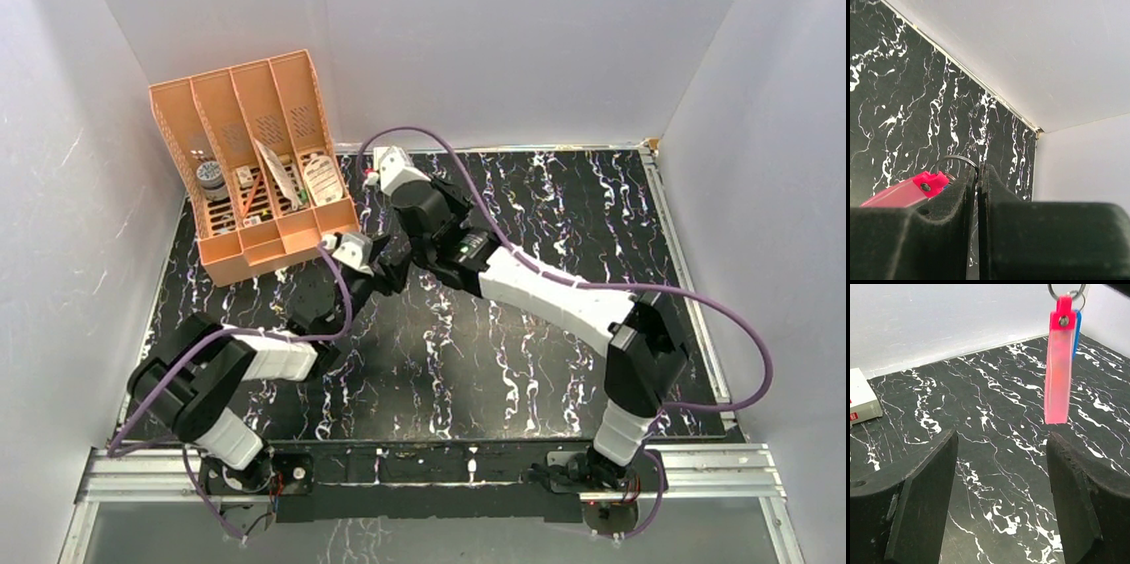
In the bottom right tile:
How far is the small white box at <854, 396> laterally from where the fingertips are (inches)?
left 9.2
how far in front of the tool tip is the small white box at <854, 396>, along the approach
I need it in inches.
7.4
